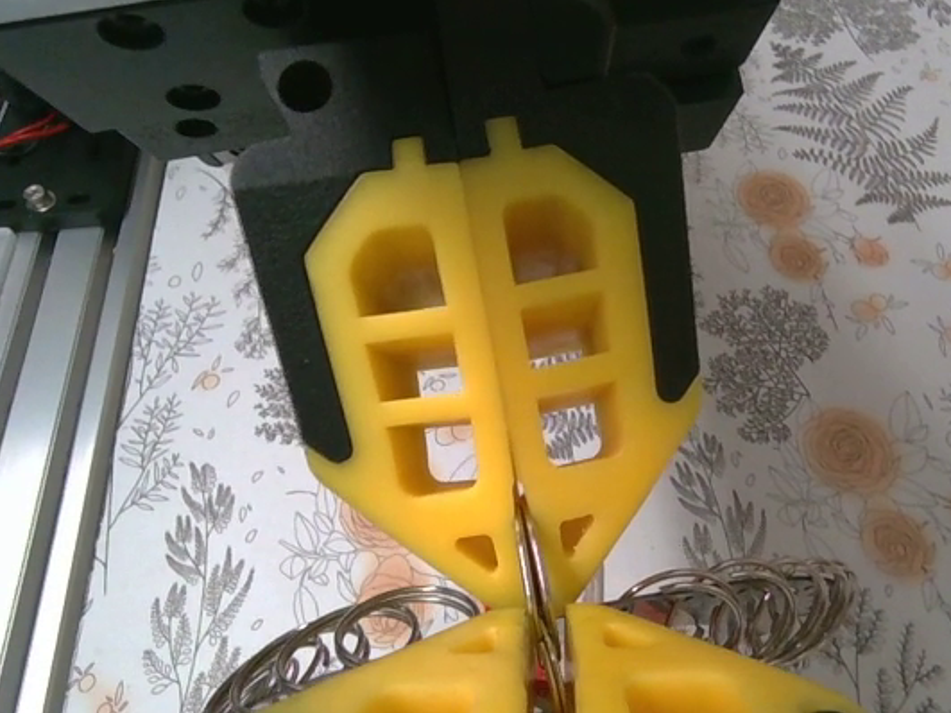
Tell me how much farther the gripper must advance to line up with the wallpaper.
Around 31.3 cm.
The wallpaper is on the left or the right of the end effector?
Right.
